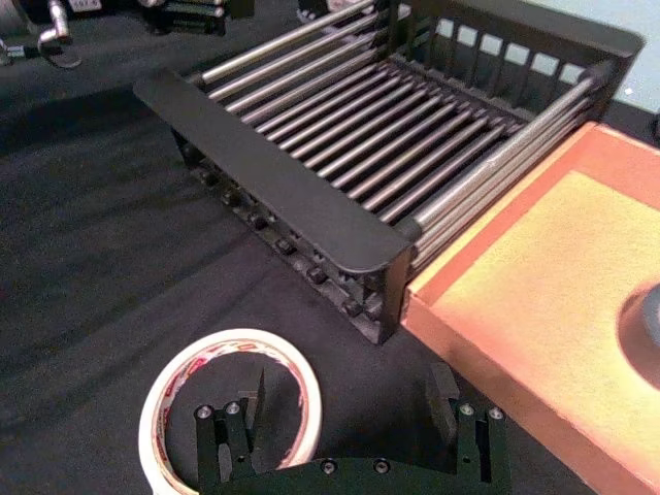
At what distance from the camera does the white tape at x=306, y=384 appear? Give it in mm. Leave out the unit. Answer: 212
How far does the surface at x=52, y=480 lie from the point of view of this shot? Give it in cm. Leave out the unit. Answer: 20.0
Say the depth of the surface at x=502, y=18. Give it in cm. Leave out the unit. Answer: 29.5
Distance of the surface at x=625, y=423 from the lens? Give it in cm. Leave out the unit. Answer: 20.0
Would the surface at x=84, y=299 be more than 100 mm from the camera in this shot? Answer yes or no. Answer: yes
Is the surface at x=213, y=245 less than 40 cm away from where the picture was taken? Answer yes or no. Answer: yes
